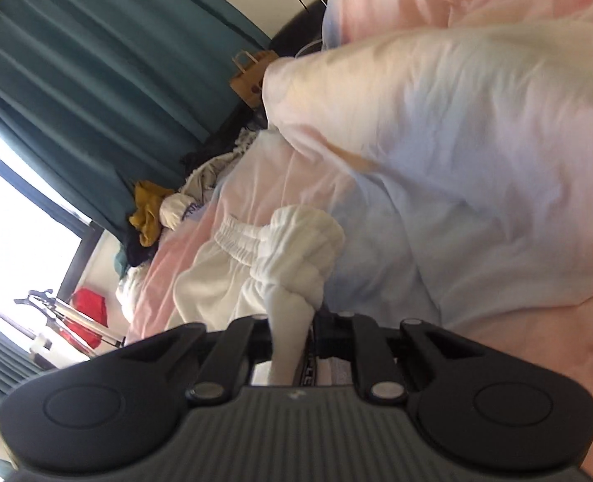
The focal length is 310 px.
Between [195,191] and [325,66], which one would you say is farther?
[195,191]

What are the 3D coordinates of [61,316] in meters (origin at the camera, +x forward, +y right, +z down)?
(1.179, -1.175, 0.394)

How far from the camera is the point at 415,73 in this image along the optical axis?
0.216 meters

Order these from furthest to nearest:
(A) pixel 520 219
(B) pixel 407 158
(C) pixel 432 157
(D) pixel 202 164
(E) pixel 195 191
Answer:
1. (D) pixel 202 164
2. (E) pixel 195 191
3. (B) pixel 407 158
4. (C) pixel 432 157
5. (A) pixel 520 219

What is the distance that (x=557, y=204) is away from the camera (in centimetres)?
14.3

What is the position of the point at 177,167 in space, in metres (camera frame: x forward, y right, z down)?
(1.534, -0.638, -0.389)

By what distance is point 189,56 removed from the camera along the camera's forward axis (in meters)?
1.440

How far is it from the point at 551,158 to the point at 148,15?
6.366ft

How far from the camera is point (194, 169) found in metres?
1.287

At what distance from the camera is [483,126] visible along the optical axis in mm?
179

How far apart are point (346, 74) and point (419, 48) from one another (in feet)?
0.345

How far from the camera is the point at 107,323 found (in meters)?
1.441

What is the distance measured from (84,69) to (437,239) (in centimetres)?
182.3

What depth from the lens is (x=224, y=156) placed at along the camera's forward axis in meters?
1.204

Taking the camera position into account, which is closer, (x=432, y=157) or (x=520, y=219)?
(x=520, y=219)

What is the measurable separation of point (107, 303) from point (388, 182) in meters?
1.710

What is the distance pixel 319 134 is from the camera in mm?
449

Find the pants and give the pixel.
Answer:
(207, 278)
